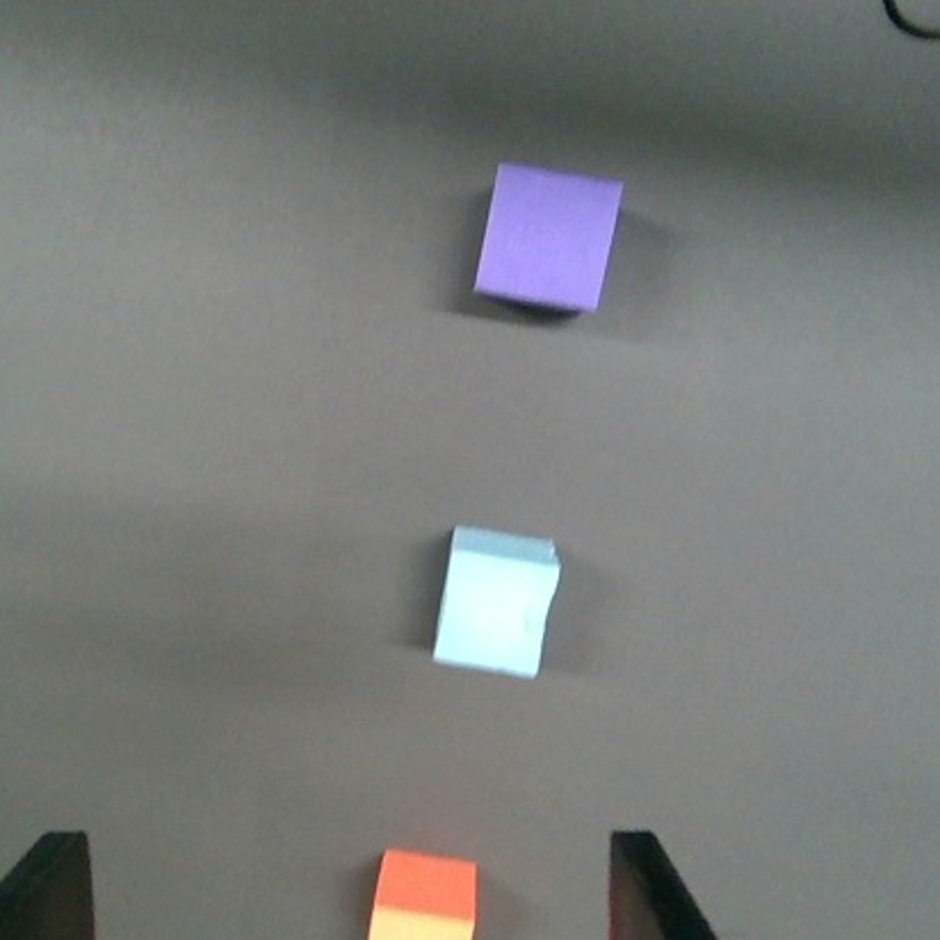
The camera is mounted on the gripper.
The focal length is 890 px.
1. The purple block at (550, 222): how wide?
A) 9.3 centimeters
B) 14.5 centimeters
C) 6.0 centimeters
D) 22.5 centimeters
C
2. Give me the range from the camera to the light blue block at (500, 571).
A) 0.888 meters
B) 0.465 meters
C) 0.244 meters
B
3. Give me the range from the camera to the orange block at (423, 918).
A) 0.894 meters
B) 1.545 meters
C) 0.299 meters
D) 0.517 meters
D
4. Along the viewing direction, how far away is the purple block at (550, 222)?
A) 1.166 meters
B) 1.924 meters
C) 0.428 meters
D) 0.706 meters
C
